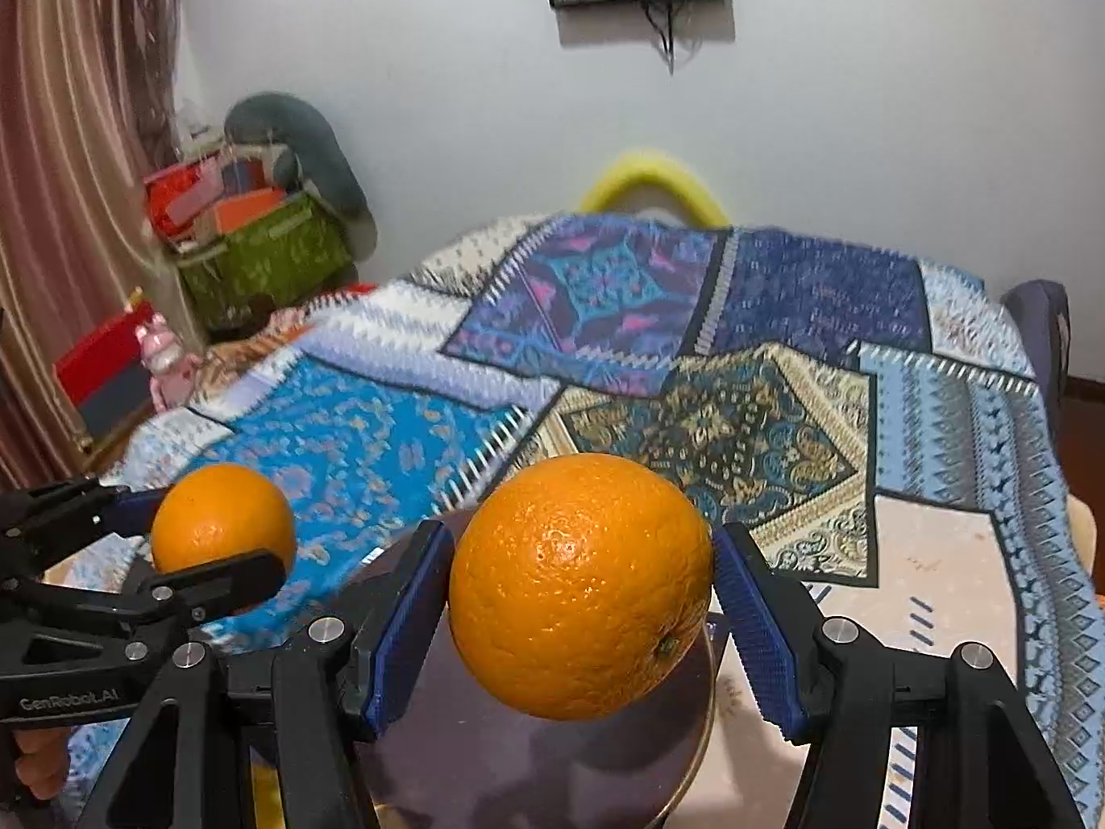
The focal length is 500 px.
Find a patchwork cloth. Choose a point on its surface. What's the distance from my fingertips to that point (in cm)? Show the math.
Where the fingertips would meet: pixel (582, 548), depth: about 12.9 cm
Patchwork cloth: pixel (595, 299), depth: about 45.5 cm
Forward = object depth - fingertip depth = 45.5 - 12.9 = 32.6 cm
Right of the fingertips: about 1.5 cm
Down from the fingertips: about -14.0 cm
Distance = sqrt(forward^2 + right^2 + down^2) = sqrt(32.6^2 + 1.5^2 + (-14.0)^2) = 35.5 cm
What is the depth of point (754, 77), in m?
0.89
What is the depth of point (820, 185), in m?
1.00
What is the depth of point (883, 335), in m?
0.35
